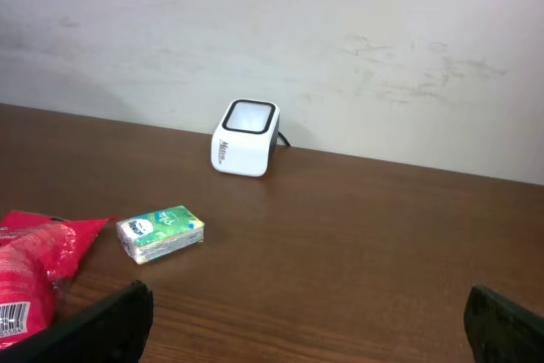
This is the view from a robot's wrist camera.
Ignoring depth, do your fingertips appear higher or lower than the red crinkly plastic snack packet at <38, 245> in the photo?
lower
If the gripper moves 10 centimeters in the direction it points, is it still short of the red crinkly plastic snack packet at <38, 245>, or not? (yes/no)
yes
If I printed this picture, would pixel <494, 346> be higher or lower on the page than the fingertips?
lower
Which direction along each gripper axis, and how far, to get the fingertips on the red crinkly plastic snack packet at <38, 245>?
left: 0.23 meters / down: 0.10 meters / forward: 0.16 meters
